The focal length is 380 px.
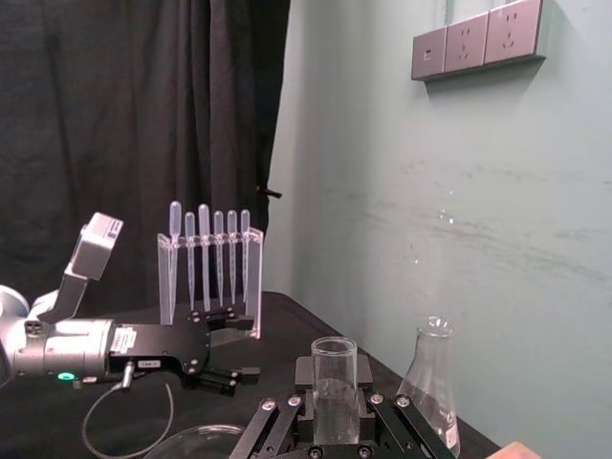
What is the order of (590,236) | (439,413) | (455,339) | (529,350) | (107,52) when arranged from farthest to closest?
(107,52) > (455,339) > (529,350) > (590,236) > (439,413)

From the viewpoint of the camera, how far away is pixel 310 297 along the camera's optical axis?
1361 mm

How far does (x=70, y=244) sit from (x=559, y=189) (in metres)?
1.234

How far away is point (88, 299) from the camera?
45.74 inches

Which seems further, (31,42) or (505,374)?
(31,42)

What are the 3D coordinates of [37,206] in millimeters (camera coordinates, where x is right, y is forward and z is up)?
(-774, 1063, 84)

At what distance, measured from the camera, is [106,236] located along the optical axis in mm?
307

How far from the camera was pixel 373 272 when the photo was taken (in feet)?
3.433

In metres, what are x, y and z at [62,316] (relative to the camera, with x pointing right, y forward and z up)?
(-0.225, 0.340, -0.074)

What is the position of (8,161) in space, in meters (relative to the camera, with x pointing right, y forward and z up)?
(-0.822, 1.017, 0.203)

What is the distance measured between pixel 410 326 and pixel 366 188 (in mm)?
383

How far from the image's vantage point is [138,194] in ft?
3.750

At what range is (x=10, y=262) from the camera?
107.2 cm

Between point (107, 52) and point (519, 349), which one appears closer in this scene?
point (519, 349)

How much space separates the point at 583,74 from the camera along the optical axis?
1.901 feet

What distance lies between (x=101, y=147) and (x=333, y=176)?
0.686 m

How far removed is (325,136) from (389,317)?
58.9cm

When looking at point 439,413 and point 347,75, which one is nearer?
point 439,413

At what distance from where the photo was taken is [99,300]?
3.847ft

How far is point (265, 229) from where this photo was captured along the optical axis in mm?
1353

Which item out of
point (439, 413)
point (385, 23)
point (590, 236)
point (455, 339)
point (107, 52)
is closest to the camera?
point (439, 413)

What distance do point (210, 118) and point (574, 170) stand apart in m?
0.754

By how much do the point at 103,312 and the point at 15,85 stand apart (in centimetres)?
68.1
